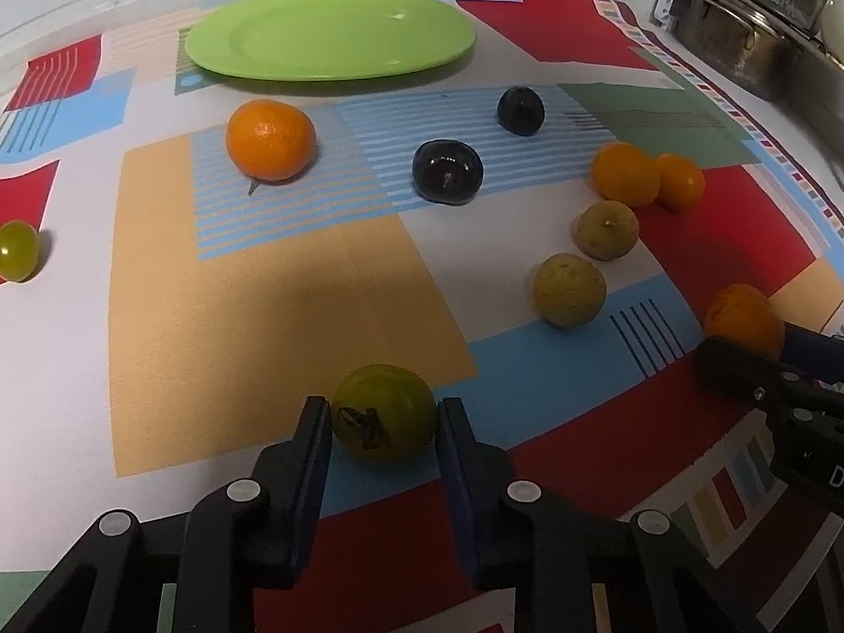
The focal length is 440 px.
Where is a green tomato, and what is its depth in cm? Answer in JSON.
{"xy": [385, 412], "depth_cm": 10.8}
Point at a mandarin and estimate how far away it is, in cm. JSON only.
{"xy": [269, 139], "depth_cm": 16.8}
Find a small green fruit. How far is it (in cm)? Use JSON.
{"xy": [13, 251], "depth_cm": 14.1}
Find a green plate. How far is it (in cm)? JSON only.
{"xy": [328, 32], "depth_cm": 29.1}
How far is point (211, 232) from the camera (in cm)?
17.3
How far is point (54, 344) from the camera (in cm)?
13.7
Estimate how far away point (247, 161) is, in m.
0.17
